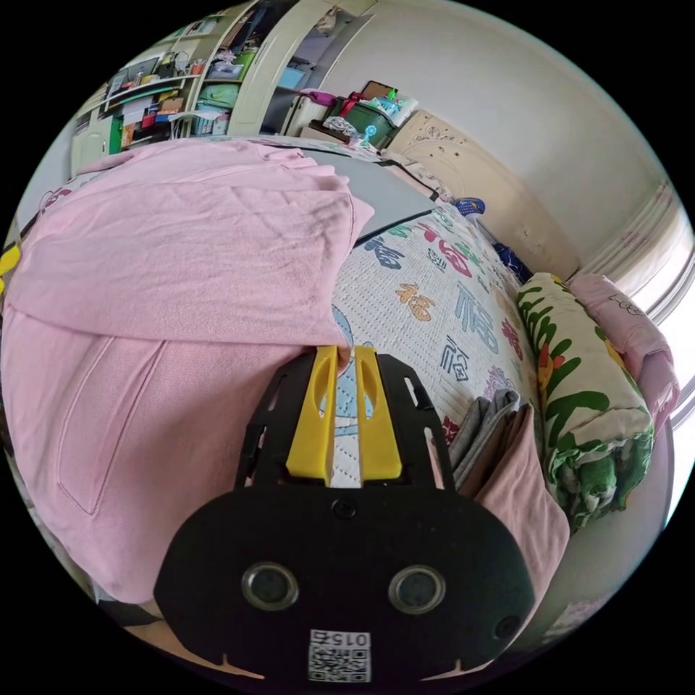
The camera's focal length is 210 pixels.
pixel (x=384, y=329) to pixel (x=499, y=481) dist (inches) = 10.0
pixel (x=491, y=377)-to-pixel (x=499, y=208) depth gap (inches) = 44.7
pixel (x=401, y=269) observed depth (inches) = 15.9
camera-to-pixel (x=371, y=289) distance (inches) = 13.0
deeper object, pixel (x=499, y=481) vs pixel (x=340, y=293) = pixel (x=340, y=293)
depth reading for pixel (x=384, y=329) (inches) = 11.8
